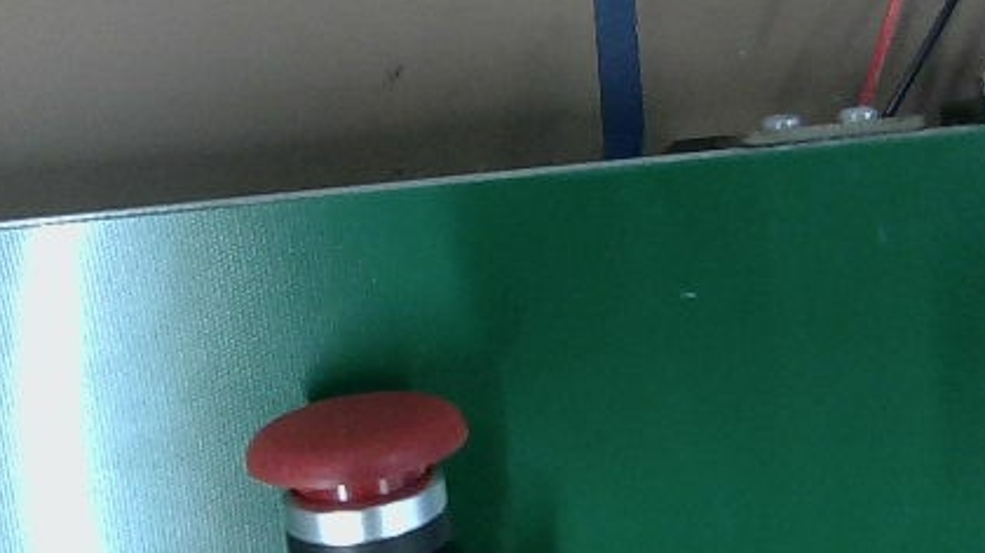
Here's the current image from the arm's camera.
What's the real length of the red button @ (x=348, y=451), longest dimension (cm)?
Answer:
3.8 cm
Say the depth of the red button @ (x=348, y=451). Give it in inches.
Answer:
7.2 in
